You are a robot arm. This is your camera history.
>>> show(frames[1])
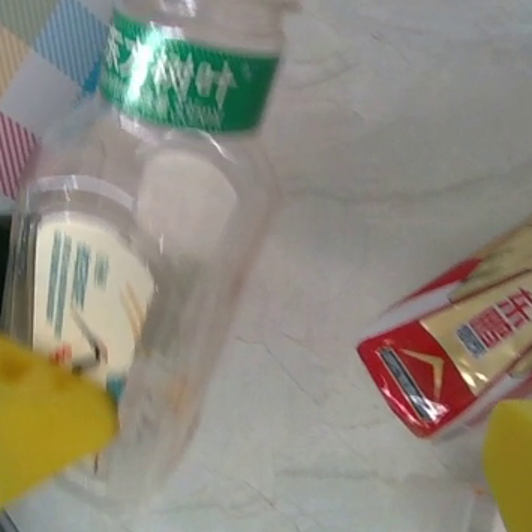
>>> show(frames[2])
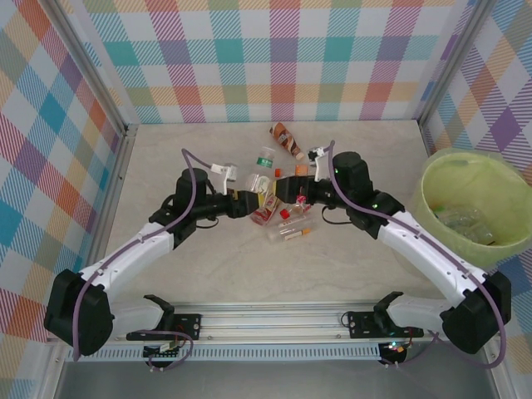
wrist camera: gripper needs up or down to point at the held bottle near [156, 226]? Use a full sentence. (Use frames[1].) For pointing at the held bottle near [156, 226], the required shift in the wrist image is up.
